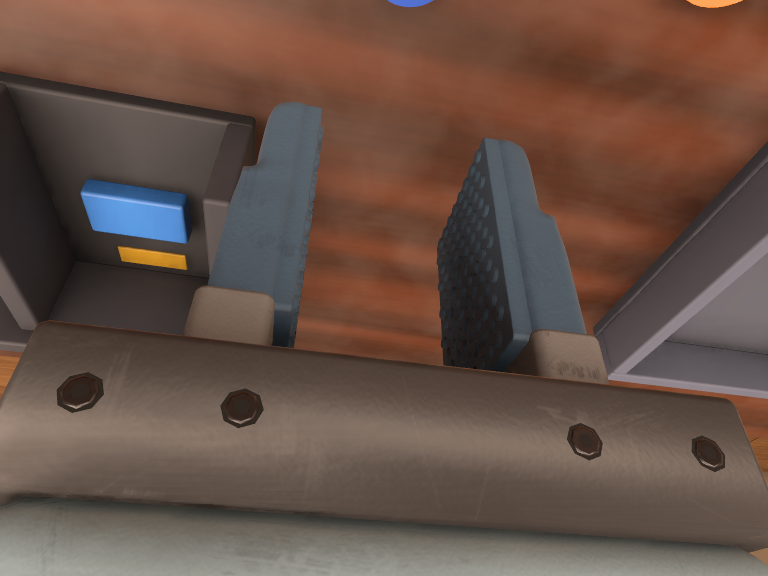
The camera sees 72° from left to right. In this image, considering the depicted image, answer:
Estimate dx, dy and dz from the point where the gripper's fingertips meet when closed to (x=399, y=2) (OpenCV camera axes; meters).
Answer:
(0.005, -0.086, 0.078)

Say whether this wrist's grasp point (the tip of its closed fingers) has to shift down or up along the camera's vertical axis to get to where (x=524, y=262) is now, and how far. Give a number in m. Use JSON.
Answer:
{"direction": "down", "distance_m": 0.020}

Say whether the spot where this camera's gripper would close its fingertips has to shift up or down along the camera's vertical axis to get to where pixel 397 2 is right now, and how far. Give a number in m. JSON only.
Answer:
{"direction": "up", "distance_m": 0.086}

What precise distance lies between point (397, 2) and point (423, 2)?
1.0 cm

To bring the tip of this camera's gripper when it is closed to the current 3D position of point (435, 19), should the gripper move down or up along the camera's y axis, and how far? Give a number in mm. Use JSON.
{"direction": "up", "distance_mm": 86}

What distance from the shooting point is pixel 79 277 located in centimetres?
32.7

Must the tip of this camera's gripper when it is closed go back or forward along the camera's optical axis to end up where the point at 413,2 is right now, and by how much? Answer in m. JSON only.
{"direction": "forward", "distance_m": 0.078}

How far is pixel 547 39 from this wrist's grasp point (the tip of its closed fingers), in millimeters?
144

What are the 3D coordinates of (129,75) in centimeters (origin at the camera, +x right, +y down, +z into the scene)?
(-11.6, -9.7, 24.3)

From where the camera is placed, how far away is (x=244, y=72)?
0.241 metres

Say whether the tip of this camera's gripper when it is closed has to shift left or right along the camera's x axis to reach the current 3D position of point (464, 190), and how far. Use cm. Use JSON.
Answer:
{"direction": "right", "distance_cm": 1.8}

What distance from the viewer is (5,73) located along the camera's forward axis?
0.795 ft

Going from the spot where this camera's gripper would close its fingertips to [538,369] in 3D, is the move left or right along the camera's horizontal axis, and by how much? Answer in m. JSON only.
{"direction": "right", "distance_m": 0.023}

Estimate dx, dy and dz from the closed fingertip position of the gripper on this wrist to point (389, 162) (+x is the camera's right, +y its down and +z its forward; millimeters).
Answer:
(2, -41, 150)

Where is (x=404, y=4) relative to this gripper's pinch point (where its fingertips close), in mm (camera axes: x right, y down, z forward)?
(7, -86, 79)

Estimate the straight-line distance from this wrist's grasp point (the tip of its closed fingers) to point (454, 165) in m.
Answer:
0.160

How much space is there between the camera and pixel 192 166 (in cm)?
27.4

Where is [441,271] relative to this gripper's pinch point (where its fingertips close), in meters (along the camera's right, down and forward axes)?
(0.014, 0.021, 0.006)
